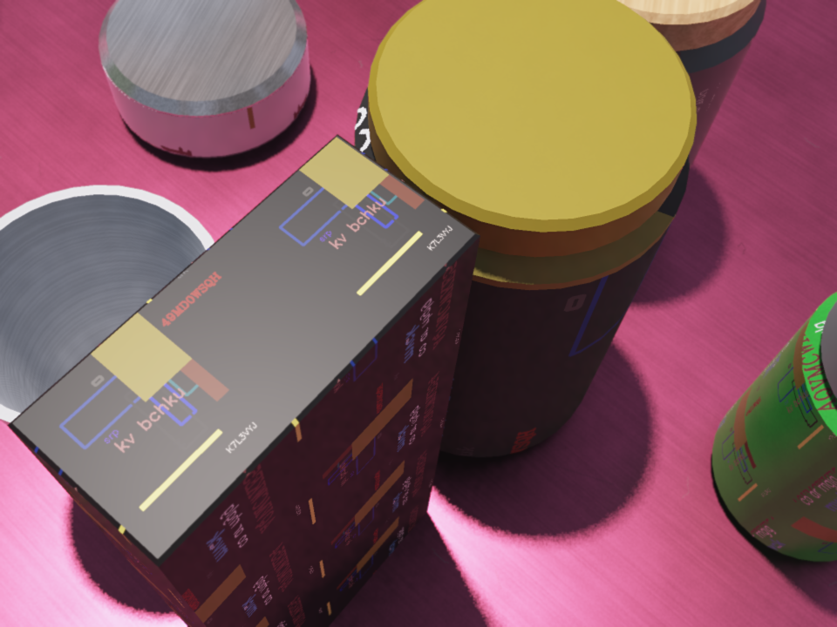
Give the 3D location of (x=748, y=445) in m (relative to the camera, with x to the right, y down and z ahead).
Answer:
(0.108, 0.043, 0.314)

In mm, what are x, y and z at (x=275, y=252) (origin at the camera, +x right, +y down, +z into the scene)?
(-26, -11, 177)

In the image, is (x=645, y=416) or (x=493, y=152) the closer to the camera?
(x=493, y=152)

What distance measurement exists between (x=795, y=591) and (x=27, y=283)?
0.889ft

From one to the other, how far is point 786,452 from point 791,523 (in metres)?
0.035

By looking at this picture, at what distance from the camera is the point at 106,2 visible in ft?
1.465

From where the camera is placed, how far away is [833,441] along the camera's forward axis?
0.268 metres

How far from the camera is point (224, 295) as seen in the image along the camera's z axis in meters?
0.172

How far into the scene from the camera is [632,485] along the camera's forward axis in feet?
1.142

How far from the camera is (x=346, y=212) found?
0.596 ft

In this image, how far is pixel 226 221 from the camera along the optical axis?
0.393m

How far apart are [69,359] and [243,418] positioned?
0.577ft

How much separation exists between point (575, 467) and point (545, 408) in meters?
0.046

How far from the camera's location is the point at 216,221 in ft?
1.289

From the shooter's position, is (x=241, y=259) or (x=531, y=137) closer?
(x=241, y=259)

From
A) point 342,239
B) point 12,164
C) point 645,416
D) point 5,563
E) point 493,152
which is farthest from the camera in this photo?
point 12,164

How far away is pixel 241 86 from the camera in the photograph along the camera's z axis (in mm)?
382
